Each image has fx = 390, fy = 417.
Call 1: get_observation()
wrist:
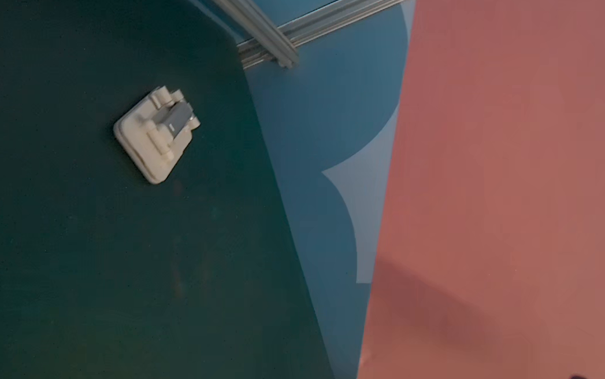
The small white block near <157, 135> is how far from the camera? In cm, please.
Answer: Approximately 39.8cm
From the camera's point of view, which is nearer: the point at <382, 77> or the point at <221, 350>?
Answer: The point at <221, 350>
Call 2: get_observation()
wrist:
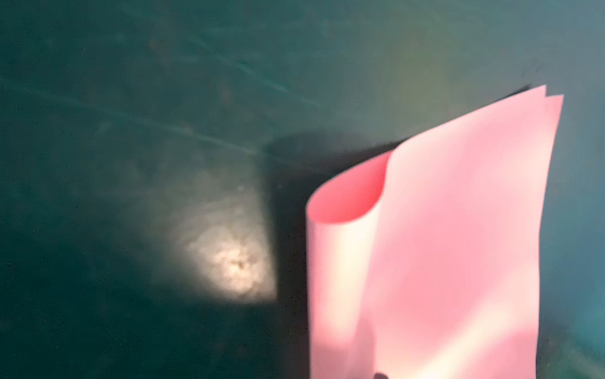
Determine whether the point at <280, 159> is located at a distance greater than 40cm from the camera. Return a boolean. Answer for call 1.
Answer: True
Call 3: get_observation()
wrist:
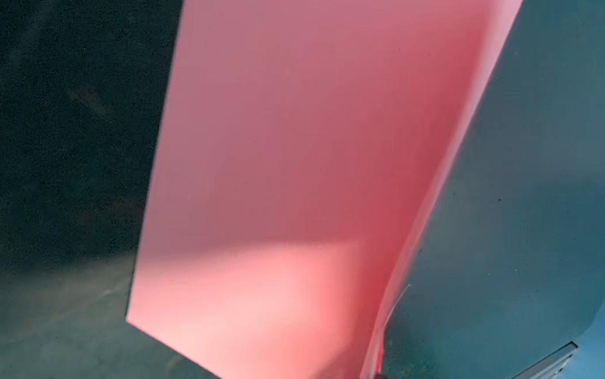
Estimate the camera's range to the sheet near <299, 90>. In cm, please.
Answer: Approximately 9.3cm
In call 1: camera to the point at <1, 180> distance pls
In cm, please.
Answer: Approximately 28.3cm
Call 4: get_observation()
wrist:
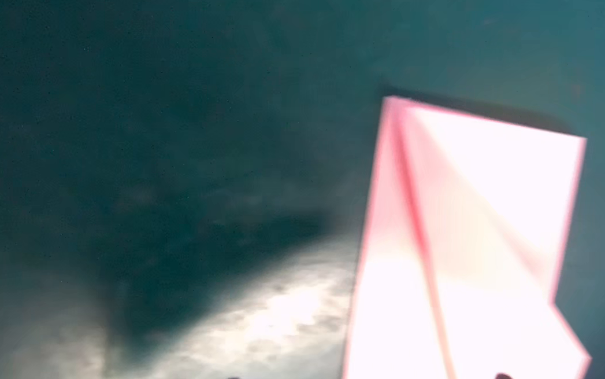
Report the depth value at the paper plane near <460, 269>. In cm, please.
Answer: Approximately 14.7cm
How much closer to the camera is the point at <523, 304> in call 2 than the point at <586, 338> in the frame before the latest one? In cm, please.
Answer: 39.5cm
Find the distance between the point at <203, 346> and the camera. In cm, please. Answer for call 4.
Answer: Approximately 12.9cm
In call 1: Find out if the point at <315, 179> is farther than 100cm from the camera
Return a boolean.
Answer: False
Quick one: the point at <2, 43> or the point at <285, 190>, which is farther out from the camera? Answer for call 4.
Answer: The point at <285, 190>
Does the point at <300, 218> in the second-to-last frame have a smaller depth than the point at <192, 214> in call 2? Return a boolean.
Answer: False
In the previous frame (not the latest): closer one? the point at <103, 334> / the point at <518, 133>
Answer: The point at <103, 334>
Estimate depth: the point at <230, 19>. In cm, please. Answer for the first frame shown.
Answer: Approximately 67.9cm
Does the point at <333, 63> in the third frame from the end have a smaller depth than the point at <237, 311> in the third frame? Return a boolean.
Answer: True
